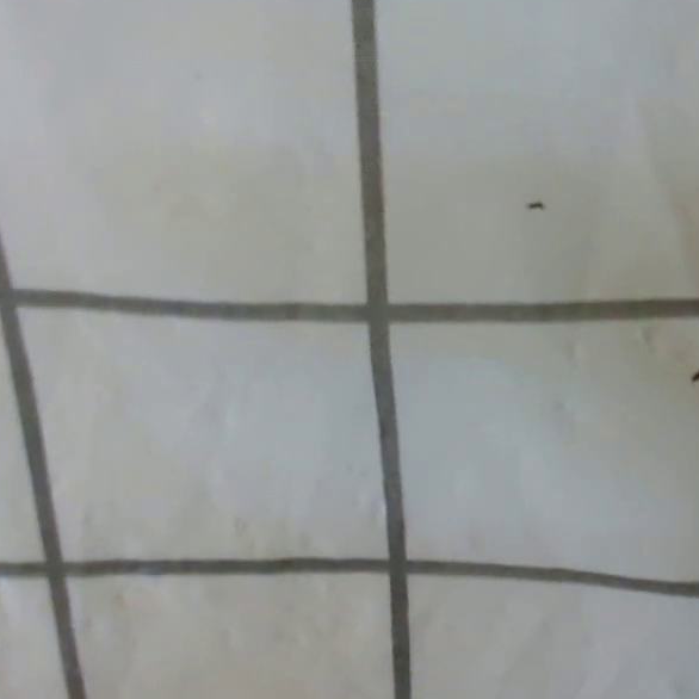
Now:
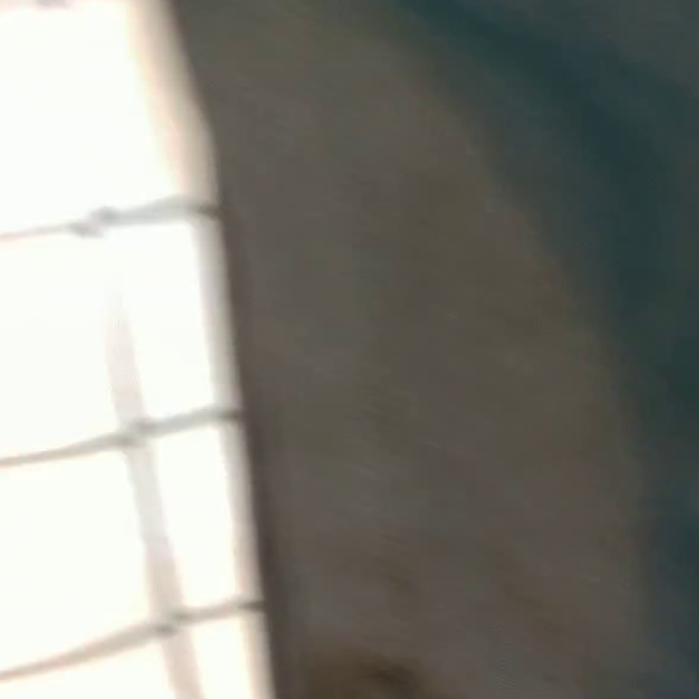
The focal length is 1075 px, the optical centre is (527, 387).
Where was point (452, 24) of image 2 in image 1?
out of view
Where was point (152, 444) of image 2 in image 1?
out of view
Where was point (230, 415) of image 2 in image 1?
out of view
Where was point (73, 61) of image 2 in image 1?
out of view
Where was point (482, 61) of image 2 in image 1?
out of view
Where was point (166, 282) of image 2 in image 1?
out of view
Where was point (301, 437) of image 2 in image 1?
out of view
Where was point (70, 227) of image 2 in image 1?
out of view
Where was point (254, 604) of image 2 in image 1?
out of view
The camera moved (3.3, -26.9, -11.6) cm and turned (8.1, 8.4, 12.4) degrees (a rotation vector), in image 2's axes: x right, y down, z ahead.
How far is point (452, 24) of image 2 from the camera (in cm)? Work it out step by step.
Same point in image 1: out of view, so can't triangulate
Depth by eye ≈ 18.8 cm
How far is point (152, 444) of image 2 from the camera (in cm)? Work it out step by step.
Same point in image 1: out of view, so can't triangulate
Depth by eye ≈ 19.3 cm
